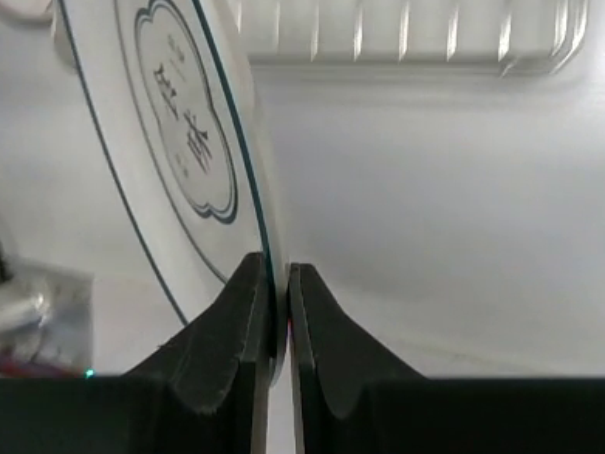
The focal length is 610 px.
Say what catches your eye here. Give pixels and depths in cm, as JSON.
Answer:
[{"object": "plate", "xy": [167, 103], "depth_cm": 18.0}]

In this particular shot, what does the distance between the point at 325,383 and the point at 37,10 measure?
535 mm

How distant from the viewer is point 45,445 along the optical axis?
3.2 centimetres

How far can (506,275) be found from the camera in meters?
0.382

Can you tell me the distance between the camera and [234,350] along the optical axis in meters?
0.092

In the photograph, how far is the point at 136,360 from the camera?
0.524 m

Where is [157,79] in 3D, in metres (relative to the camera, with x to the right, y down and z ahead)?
(-0.044, -0.044, 0.179)

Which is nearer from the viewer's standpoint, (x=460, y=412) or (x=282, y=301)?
(x=460, y=412)

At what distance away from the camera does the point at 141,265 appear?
20.24 inches

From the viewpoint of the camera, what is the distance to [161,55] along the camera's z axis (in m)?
0.169

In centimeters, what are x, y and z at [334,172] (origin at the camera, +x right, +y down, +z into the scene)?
(2.2, -3.8, 42.2)

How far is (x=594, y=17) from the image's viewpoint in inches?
13.25

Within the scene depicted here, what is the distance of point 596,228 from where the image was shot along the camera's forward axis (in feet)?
1.164

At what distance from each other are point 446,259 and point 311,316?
30.3cm

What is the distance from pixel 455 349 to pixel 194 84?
0.300 m

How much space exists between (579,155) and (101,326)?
0.406 metres

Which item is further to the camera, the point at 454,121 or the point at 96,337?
the point at 96,337

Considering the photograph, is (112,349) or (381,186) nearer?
(381,186)
